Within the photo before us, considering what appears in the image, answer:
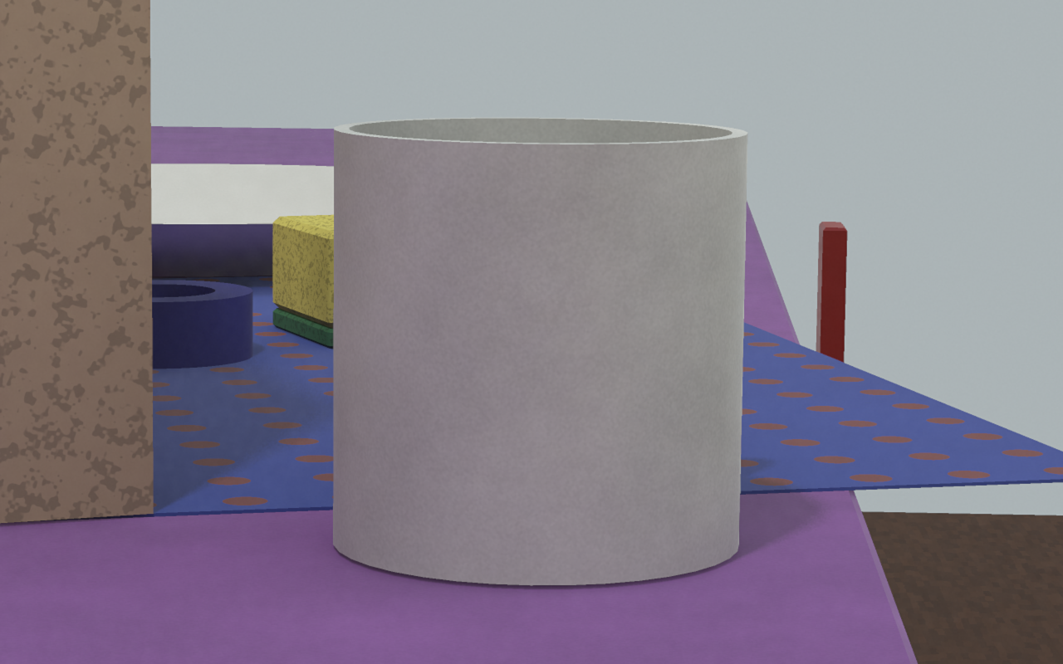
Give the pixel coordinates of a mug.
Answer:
(538, 347)

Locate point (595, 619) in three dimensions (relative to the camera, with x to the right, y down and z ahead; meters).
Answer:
(0.011, 0.052, 0.518)

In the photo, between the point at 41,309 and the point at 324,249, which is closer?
the point at 41,309

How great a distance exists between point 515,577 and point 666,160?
8.4 cm

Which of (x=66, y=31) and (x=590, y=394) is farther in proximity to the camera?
(x=66, y=31)

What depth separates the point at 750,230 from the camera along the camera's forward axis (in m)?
1.236

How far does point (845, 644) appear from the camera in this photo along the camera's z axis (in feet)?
1.646

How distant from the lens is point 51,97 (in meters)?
0.586

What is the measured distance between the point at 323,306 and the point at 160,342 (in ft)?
0.208

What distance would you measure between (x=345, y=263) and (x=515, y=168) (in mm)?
46

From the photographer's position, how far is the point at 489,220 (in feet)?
1.750

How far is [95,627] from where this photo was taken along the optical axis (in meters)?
0.508

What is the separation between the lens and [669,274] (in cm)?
54.2

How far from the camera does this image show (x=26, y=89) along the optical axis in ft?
1.917

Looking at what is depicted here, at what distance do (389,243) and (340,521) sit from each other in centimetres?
6.0

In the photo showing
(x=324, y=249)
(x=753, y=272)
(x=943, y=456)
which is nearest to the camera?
(x=943, y=456)

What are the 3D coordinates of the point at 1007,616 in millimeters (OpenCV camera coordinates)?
(757, 452, 4558)

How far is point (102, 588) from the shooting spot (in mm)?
539
